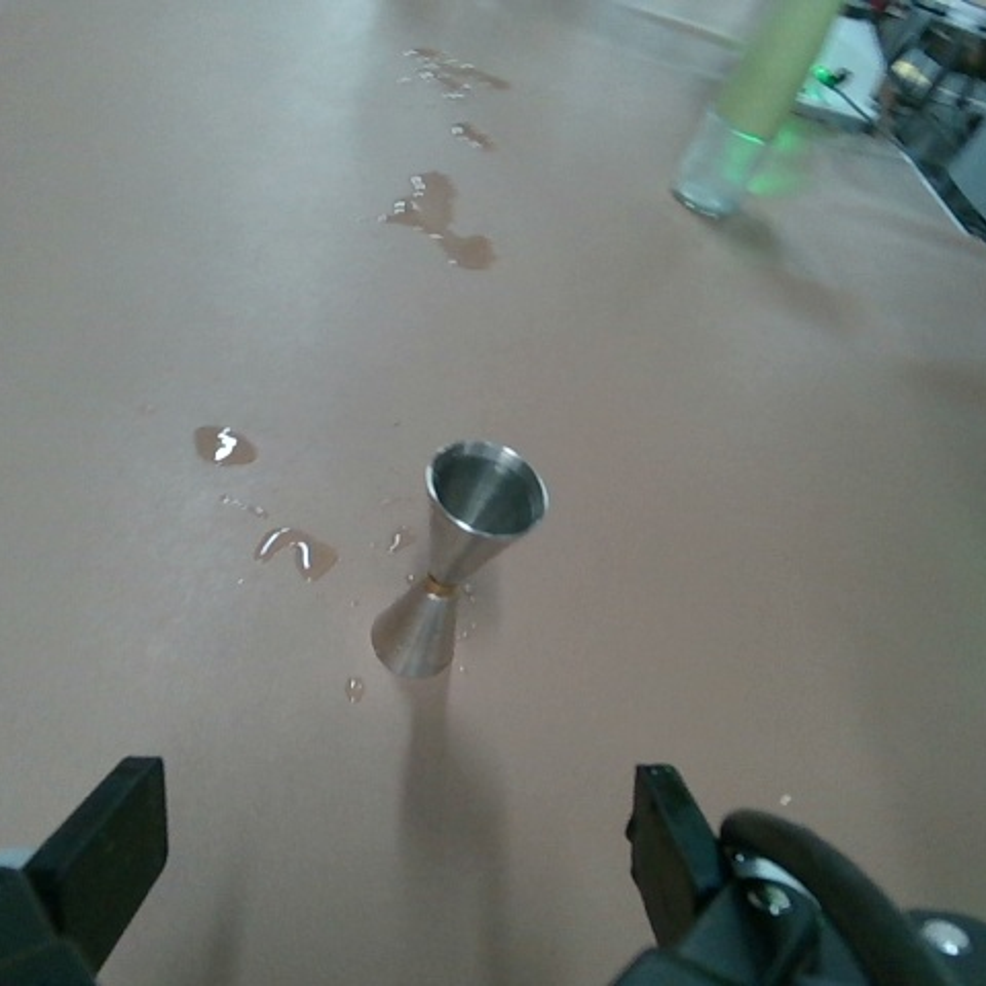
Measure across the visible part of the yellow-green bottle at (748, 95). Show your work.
Physical size ≈ 6.3 cm
Edge pixels: (726, 83), (786, 115)
Size in pixels = √((786 − 726)² + (115 − 83)²) = 68 px
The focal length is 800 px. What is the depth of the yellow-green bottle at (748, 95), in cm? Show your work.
Distance from the camera = focal length × physical size / size in pixels = 800 × 6.3 / 68 = 74.1 cm
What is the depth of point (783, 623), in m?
0.467
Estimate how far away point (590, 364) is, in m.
0.582
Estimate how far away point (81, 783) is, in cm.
30.7
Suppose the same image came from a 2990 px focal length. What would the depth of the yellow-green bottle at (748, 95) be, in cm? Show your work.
Distance from the camera = focal length × physical size / size in pixels = 2990 × 6.3 / 68 = 277.0 cm
